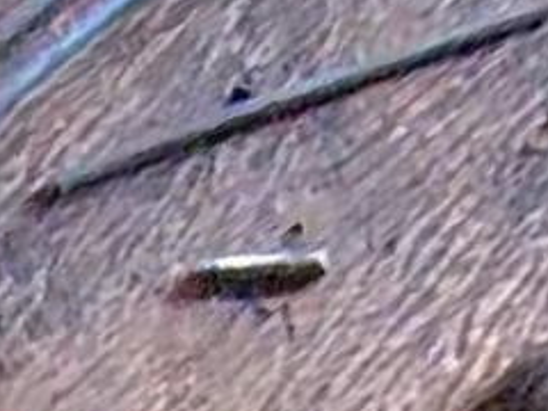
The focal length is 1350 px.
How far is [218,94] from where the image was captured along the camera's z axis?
0.70 meters

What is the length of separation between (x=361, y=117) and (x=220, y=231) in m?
0.10

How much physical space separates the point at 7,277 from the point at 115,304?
55 mm

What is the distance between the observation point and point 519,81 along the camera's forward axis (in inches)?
27.82

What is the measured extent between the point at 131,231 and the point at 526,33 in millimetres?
232

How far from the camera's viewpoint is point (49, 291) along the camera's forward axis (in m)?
0.66

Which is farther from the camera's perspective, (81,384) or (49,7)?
(49,7)

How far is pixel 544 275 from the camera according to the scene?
67.3cm

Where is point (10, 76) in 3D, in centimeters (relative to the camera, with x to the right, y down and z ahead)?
(-13.6, -6.7, 69.4)

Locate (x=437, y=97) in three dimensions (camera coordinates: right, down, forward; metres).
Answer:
(0.084, -0.056, 0.704)

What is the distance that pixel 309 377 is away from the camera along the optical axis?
2.138ft

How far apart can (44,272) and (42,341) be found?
35mm

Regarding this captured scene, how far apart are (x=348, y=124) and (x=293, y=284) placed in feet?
0.30

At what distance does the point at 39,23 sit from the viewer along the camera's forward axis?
70.6 cm

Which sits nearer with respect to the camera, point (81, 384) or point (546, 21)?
point (81, 384)

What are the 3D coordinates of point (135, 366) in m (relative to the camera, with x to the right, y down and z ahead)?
(-0.067, 0.078, 0.647)

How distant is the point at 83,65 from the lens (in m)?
0.70

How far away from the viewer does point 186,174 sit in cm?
68.5

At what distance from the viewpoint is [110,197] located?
0.68 meters

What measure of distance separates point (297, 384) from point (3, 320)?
14.7 cm
